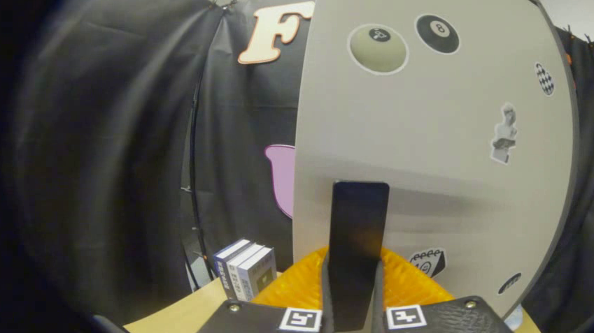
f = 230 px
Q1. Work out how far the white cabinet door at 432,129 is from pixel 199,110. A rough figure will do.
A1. 79 cm

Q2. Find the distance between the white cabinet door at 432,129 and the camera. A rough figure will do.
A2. 14 cm

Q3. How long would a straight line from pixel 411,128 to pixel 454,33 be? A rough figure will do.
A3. 11 cm

